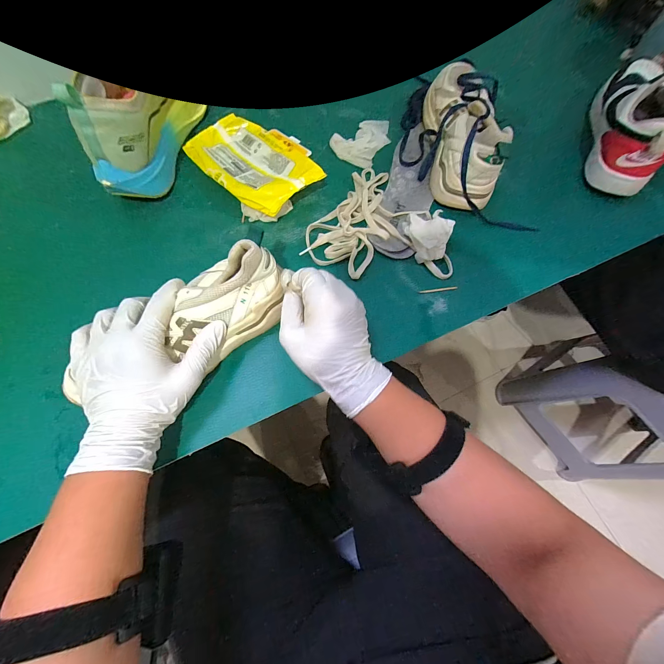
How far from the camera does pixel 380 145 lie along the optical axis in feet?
1.485

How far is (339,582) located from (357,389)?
28.4 centimetres

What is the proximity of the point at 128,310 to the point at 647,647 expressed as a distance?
0.445 m

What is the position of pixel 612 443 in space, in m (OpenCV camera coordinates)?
(1.000, 0.398, 1.043)

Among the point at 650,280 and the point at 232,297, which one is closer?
the point at 232,297

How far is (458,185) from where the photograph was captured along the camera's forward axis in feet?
1.256

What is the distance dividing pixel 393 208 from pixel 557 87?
1.623 ft

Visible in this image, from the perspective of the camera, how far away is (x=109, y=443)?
243 mm

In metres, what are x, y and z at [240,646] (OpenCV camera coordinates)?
(-0.101, 0.349, 0.325)

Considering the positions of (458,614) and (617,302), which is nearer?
(458,614)

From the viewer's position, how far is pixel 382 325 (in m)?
0.357

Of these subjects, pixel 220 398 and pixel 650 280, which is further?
pixel 650 280

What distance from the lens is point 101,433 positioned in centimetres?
24.8

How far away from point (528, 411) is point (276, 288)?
1.006m

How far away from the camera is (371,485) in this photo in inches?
17.02

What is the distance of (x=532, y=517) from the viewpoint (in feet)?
0.811

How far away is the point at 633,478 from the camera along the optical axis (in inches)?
31.48

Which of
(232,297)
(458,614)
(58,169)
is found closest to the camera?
(232,297)

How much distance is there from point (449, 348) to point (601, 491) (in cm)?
61.2

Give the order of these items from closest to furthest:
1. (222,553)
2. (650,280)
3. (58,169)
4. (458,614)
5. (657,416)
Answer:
(458,614)
(222,553)
(58,169)
(650,280)
(657,416)

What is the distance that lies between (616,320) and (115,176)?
0.966m

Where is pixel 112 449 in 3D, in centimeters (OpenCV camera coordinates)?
(-18.1, 9.6, 24.0)

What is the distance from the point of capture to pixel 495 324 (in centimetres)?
113.4
